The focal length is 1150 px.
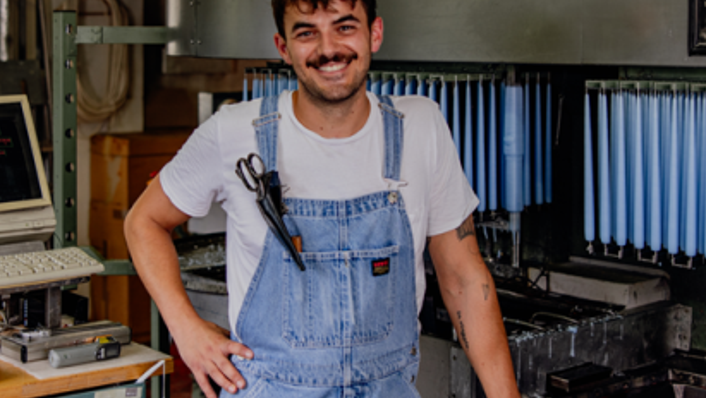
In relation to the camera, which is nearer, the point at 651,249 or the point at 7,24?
the point at 651,249

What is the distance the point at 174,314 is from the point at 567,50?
0.91m

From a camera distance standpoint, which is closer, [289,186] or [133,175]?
[289,186]

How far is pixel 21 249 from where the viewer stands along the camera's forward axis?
97.1 inches

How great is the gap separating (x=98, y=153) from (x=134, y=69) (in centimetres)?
57

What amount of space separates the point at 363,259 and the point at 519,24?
749 millimetres

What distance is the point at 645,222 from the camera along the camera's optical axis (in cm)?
213

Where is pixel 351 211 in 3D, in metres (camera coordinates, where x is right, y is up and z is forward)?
(0.00, -0.02, 1.72)

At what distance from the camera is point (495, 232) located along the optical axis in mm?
2590

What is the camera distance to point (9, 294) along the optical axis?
234cm

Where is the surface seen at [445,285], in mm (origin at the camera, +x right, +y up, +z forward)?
(152, -142, 1882)

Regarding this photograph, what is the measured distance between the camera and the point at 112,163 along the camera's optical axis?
553cm

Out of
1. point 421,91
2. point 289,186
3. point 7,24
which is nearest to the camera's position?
point 289,186

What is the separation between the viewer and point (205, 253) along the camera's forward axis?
10.1 ft

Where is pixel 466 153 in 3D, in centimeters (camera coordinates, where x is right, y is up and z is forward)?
(24, 10, 244)

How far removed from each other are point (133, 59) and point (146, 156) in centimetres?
73

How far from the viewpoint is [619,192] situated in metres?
2.13

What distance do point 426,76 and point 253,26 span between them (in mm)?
496

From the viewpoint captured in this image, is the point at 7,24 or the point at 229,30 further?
the point at 7,24

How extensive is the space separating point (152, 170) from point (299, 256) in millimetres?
3887

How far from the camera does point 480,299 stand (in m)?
1.84

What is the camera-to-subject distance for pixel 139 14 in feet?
19.5

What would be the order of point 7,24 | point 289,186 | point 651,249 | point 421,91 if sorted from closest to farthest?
point 289,186 < point 651,249 < point 421,91 < point 7,24
